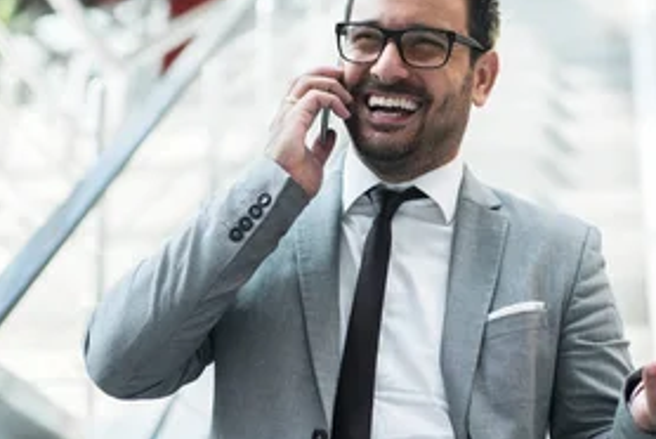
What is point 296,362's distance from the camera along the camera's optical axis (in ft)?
6.01

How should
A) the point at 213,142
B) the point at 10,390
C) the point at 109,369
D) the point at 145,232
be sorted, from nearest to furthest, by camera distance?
the point at 109,369 < the point at 10,390 < the point at 145,232 < the point at 213,142

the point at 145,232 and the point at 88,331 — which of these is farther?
the point at 145,232

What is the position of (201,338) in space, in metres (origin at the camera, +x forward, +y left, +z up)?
(1.81, 0.14, -0.14)

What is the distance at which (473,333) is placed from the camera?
72.6 inches

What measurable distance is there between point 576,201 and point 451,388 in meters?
3.77

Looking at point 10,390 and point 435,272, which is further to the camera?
point 10,390

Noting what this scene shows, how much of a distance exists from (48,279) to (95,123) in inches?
69.2

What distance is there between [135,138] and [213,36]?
1.19 meters

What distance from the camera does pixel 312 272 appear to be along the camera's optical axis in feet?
6.20

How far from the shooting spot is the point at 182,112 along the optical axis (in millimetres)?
4430

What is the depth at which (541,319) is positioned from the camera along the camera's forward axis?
189 centimetres

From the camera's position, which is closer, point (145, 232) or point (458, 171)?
point (458, 171)

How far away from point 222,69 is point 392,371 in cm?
381

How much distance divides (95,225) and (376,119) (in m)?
1.70

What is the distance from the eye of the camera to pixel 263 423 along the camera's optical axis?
180cm

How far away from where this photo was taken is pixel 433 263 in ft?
6.40

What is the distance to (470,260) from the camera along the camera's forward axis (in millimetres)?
1914

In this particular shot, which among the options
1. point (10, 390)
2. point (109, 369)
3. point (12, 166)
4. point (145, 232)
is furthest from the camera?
point (12, 166)

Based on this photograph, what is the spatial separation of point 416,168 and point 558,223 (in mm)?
206

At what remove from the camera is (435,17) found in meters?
1.88

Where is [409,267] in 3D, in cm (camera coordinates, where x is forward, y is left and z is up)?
(194, -10, -6)

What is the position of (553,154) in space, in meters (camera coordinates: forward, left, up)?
(6.18, -0.89, 0.26)
